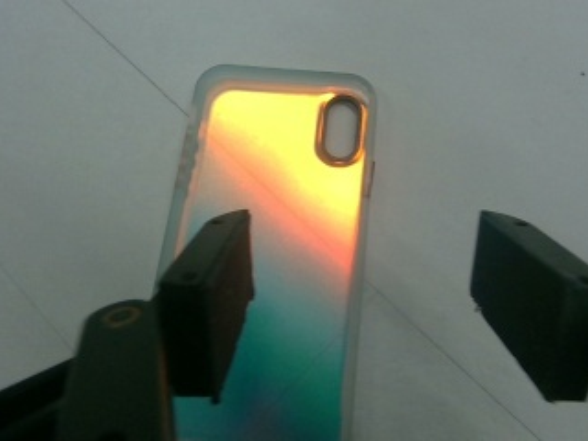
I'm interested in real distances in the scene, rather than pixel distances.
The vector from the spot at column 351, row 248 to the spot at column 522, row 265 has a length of 0.080 meters.
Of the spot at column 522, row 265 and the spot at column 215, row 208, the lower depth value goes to the spot at column 522, row 265.
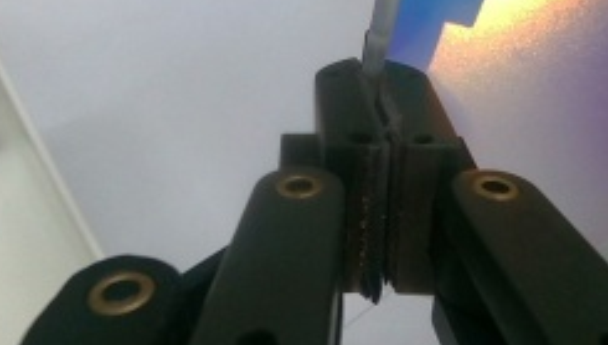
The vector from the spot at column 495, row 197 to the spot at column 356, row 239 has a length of 0.025 meters.
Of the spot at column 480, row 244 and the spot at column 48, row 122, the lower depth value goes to the spot at column 480, row 244.
